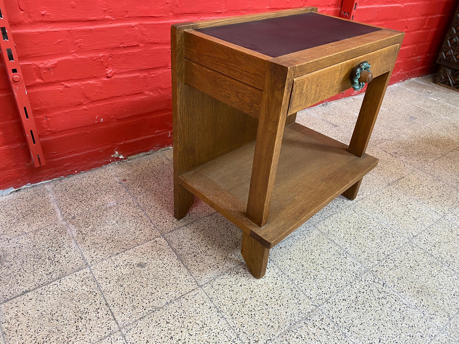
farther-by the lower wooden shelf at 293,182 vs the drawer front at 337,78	0.7 ft
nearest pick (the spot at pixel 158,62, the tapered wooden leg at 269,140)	The tapered wooden leg at 269,140
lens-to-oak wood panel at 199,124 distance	4.3 ft
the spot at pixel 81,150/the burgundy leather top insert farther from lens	The spot at pixel 81,150
